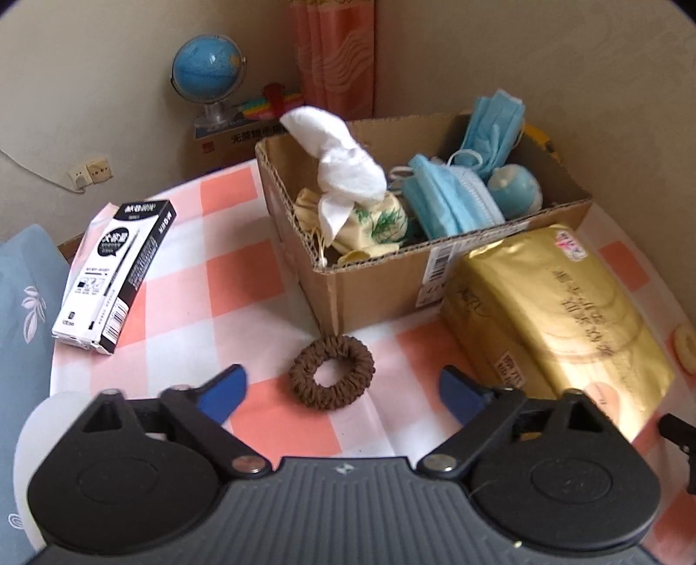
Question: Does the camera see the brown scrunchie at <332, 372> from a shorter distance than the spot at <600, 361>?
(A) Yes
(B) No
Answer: (B) No

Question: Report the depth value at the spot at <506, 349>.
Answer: 6 inches

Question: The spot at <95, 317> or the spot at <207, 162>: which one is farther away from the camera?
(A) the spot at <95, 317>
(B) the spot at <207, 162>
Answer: (B) the spot at <207, 162>

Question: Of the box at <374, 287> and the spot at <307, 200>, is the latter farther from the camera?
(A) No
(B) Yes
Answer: (B) Yes

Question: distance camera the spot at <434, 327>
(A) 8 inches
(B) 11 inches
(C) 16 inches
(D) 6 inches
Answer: (A) 8 inches

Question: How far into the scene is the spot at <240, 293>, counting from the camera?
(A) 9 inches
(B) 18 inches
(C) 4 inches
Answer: (A) 9 inches

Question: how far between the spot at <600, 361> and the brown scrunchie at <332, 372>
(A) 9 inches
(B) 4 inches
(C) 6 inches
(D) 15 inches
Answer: (C) 6 inches

